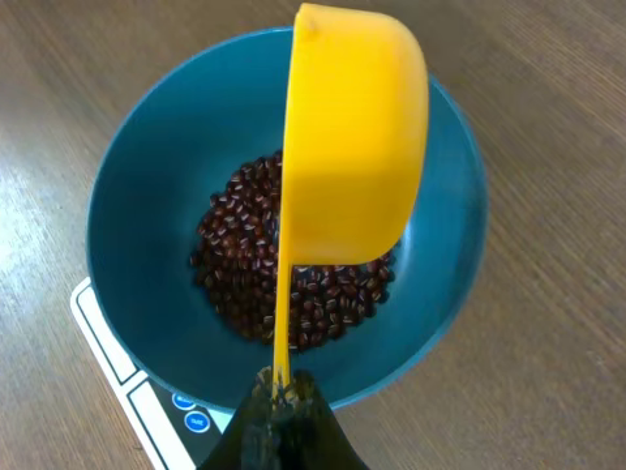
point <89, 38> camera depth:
349 millimeters
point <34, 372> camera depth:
276 millimeters
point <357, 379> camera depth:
164 millimeters
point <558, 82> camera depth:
281 millimeters
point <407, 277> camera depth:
211 millimeters
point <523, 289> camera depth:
250 millimeters
